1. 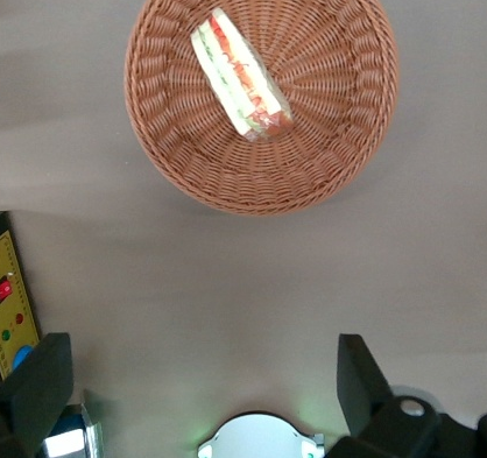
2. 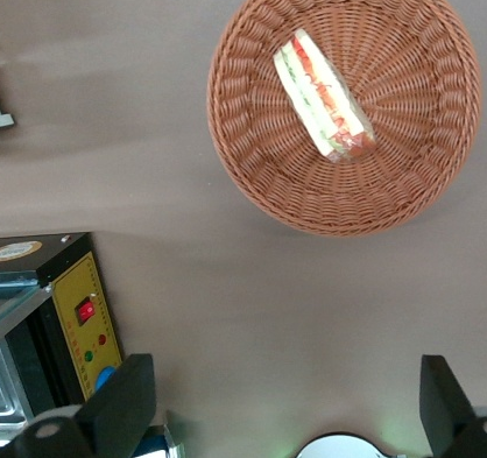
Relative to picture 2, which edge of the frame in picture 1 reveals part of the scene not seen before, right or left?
right

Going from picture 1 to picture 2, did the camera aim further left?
yes

